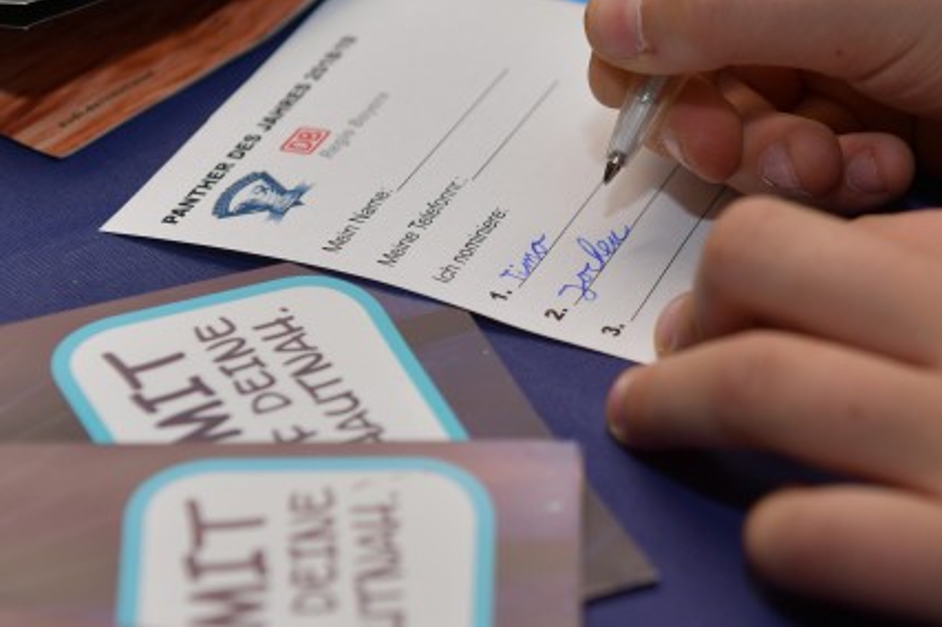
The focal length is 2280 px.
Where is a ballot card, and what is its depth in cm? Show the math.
Location: (440, 164)
Endpoints: (219, 111), (709, 226)
Apparent size = √((709 − 219)² + (226 − 111)²) = 503 px
True size ≈ 10.1 cm
Depth = focal length × true size / apparent size = 2280 × 10.1 / 503 = 45.8 cm
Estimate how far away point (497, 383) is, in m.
0.40
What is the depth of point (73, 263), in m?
0.43
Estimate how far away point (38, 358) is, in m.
0.40
